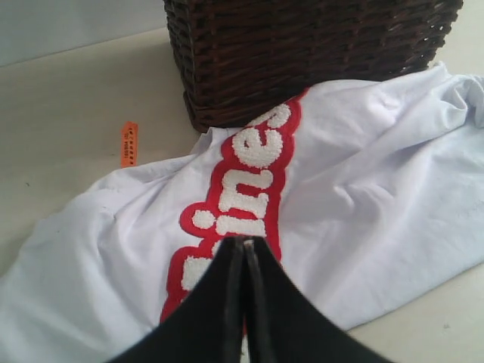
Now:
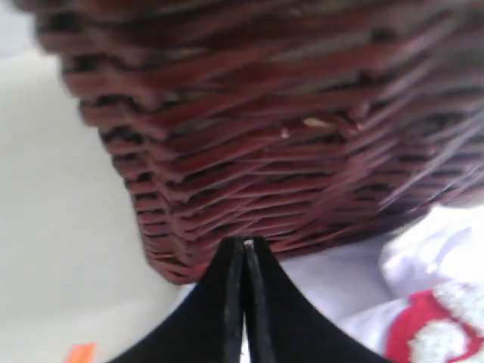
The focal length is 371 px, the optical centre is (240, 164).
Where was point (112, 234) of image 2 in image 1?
[176, 121]
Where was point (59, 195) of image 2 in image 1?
[146, 106]
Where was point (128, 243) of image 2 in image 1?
[184, 125]
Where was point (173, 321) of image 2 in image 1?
on the gripper
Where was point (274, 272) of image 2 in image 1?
on the gripper
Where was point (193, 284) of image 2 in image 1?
[220, 134]
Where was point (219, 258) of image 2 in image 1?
on the gripper
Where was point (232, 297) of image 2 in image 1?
on the gripper
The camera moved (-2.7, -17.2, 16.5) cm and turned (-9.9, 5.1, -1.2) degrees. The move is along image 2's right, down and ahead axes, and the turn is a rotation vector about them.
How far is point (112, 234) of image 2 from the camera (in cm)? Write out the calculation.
In image 1: (176, 121)
Lens distortion: small
Without the rotation = (176, 121) rotated by (9.9, -5.1, 1.2) degrees = (140, 51)
Disparity in y = 51 - 234 = -183 px
Pixels from centre = 51 - 164 = -113 px
Depth = (focal length * move down - pixels from centre * move ahead) / disparity = (371 * (-17.2) - (-113) * 16.5) / (-183) = (-6381.2 - (-1864.5)) / (-183) = -4516.7 / (-183) = 24.7 cm
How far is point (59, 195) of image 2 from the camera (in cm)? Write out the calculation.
In image 1: (146, 106)
Lens distortion: small
Without the rotation = (146, 106) rotated by (9.9, -5.1, 1.2) degrees = (107, 33)
Disparity in y = 33 - 195 = -162 px
Pixels from centre = 33 - 164 = -131 px
Depth = (focal length * move down - pixels from centre * move ahead) / disparity = (371 * (-17.2) - (-131) * 16.5) / (-162) = (-6381.2 - (-2161.5)) / (-162) = -4219.7 / (-162) = 26.0 cm
